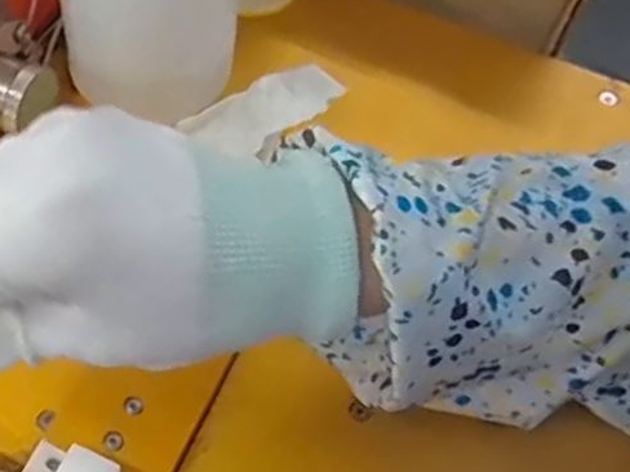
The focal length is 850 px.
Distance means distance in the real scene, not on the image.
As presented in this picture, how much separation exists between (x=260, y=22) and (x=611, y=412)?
0.26 metres

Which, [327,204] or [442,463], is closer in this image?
[327,204]

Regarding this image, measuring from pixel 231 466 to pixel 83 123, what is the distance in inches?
6.33

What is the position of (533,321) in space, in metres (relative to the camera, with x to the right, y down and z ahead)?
(0.066, 0.027, 0.271)

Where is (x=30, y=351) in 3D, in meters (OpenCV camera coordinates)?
(-0.079, 0.032, 0.226)

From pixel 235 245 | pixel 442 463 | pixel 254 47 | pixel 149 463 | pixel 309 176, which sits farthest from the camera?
pixel 254 47

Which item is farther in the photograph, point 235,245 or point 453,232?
point 453,232

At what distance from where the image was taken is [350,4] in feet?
1.56

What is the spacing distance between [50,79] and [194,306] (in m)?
0.18

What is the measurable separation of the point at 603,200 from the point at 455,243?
0.219 ft

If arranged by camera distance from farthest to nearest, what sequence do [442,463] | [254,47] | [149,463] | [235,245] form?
[254,47]
[442,463]
[149,463]
[235,245]

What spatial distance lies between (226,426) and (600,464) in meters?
0.15

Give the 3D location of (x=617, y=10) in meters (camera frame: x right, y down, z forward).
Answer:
(0.476, -0.358, 1.469)

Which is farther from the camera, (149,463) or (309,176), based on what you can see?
(149,463)

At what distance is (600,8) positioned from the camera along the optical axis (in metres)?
1.47

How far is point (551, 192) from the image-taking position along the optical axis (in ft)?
0.94

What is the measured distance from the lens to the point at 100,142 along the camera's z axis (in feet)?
0.71

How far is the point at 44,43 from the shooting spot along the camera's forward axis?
390 mm

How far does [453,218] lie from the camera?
0.25 m

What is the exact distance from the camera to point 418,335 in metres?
0.25

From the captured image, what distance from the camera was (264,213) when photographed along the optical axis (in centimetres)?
22.8

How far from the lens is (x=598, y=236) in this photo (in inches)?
11.22

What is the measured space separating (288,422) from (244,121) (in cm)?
14.4
